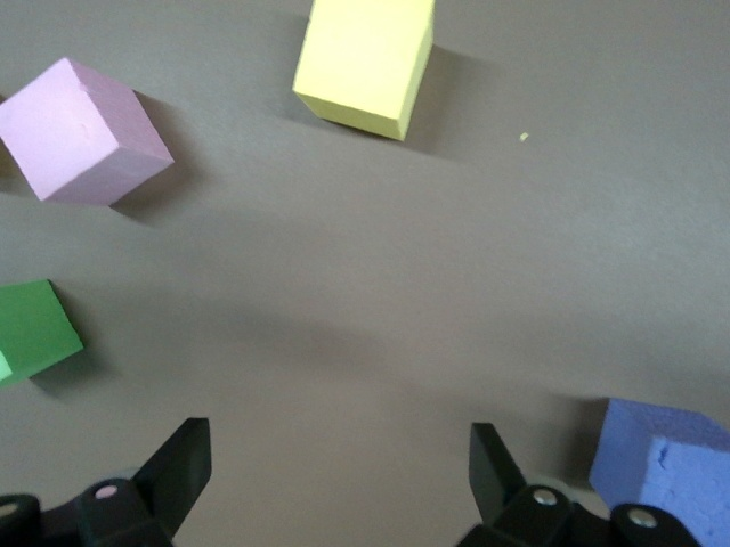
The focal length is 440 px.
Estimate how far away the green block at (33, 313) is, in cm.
32.5
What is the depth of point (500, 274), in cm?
29.0
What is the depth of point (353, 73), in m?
0.23
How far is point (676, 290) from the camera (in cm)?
27.8
